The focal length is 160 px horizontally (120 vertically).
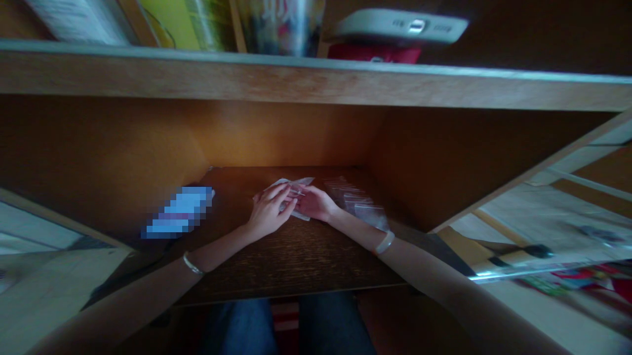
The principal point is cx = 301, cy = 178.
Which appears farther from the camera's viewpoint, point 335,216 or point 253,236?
point 335,216

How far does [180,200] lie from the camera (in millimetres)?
349

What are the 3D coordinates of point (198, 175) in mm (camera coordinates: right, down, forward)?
(-317, -12, 485)

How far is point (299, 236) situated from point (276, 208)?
0.099 m

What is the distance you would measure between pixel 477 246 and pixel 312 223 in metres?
0.450

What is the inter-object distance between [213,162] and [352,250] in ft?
1.765

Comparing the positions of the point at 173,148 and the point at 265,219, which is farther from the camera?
the point at 173,148

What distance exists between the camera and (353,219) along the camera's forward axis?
0.314 m

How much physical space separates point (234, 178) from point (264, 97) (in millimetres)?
458

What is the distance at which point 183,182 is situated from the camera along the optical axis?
1.337ft

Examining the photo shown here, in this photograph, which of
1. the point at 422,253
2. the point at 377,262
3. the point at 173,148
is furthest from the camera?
the point at 173,148

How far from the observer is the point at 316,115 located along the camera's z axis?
1.583ft

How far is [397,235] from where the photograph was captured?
0.345m

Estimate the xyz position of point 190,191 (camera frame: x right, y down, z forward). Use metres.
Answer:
(-0.265, 0.042, 0.377)

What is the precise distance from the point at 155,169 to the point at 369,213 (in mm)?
473

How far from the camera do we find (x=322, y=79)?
100 mm

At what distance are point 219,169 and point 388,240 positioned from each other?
21.63 inches

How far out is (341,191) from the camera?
17.20 inches

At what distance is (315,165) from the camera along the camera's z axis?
60.0 centimetres

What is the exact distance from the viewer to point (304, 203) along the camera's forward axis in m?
0.380

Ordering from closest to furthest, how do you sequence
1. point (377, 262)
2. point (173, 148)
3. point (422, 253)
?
point (422, 253)
point (377, 262)
point (173, 148)

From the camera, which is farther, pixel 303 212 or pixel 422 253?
pixel 303 212

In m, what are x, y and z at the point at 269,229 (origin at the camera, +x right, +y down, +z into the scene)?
(-0.061, 0.128, 0.295)
